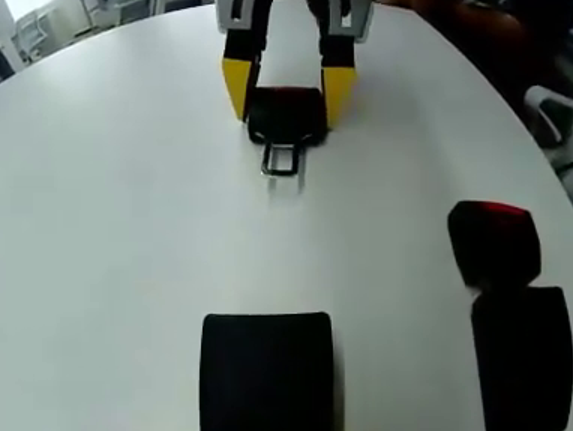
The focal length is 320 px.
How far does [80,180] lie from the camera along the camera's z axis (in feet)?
0.70

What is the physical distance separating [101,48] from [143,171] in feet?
1.36

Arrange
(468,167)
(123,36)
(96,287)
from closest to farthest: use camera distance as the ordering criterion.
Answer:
(96,287) → (468,167) → (123,36)

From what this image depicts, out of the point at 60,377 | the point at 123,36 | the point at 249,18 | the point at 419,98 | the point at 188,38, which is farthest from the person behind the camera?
the point at 123,36

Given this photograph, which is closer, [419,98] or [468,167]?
[468,167]

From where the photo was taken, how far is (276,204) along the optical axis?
189 millimetres

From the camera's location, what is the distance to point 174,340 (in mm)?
140

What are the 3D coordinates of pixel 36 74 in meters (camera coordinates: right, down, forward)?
(-0.471, -0.319, 0.444)

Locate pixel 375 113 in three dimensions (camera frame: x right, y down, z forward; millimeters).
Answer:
(74, -87, 249)

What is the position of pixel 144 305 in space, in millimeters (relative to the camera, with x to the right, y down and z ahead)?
(-75, 45, 151)

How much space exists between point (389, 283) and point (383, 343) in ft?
0.11

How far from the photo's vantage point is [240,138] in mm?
228

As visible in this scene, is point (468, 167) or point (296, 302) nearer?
point (296, 302)

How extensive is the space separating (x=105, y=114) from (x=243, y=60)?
16.7 cm

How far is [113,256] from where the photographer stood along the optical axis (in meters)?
0.17

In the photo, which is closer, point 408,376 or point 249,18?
point 408,376

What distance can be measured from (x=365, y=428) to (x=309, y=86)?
26.6 centimetres

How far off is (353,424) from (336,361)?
0.03 metres

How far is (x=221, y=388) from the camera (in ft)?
0.30

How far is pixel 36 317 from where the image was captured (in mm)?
145

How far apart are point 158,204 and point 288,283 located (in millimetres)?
99

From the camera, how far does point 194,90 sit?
281 mm

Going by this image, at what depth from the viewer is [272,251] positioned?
170 mm
